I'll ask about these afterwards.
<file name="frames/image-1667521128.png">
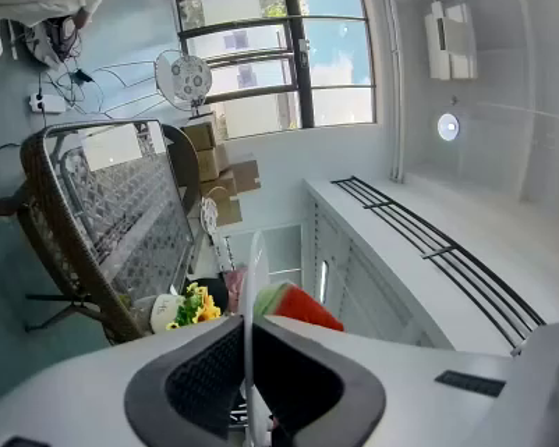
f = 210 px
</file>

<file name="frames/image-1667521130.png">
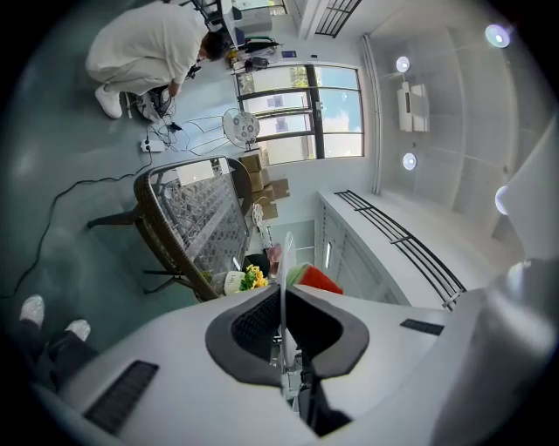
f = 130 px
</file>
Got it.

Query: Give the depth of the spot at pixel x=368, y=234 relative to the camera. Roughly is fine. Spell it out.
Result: Eight feet.
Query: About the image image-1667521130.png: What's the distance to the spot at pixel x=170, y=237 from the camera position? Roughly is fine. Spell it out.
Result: One foot.
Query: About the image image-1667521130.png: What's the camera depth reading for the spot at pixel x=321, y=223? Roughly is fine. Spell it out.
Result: Seventeen feet.
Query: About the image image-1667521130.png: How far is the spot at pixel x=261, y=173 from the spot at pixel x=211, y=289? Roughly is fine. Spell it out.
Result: Eleven feet.
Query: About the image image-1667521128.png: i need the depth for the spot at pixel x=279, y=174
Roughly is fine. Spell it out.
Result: Fifteen feet.
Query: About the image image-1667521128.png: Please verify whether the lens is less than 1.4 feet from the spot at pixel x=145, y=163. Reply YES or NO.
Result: NO.
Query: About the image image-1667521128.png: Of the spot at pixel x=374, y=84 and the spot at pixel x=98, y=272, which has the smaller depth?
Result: The spot at pixel x=98, y=272.
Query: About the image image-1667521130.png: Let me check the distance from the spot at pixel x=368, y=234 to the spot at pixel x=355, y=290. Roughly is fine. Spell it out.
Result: Five feet.
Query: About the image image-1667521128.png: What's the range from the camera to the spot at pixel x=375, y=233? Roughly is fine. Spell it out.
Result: Nine feet.
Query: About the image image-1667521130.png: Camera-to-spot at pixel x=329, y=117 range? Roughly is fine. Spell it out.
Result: Twelve feet.
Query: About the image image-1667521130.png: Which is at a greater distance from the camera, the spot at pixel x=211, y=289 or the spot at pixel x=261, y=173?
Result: The spot at pixel x=261, y=173.
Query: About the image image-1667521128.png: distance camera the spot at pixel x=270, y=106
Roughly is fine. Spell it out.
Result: Fourteen feet.
